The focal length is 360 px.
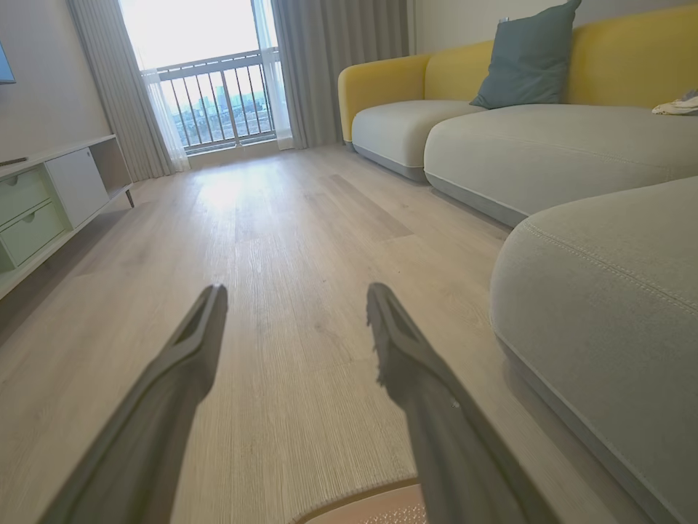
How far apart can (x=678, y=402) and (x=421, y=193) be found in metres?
1.541

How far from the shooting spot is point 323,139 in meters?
3.528

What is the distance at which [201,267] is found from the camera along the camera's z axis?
137.7 centimetres

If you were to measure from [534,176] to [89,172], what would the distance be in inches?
76.31

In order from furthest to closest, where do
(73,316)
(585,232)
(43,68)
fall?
(43,68), (73,316), (585,232)

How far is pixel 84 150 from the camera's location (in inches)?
63.84

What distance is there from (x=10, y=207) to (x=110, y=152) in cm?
112.4

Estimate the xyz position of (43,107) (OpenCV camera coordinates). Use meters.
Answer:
(-1.837, -0.934, 1.880)

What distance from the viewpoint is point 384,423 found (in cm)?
69.2

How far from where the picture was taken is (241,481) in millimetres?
610

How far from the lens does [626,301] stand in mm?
445

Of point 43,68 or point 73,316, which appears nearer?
point 73,316

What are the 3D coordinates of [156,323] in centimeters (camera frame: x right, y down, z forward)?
(-60.3, 19.4, 106.1)

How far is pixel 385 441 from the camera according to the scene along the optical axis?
662 mm

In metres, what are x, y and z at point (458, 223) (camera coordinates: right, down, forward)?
(0.429, -0.156, 1.475)

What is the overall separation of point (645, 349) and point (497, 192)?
981mm

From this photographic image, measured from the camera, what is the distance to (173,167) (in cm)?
316.7

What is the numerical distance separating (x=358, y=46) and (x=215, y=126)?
156.5 cm

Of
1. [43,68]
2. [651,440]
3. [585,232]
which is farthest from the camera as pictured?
[43,68]

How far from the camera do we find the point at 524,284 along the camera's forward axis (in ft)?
1.994

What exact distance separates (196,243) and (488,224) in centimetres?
126.4

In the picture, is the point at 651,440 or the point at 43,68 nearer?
the point at 651,440
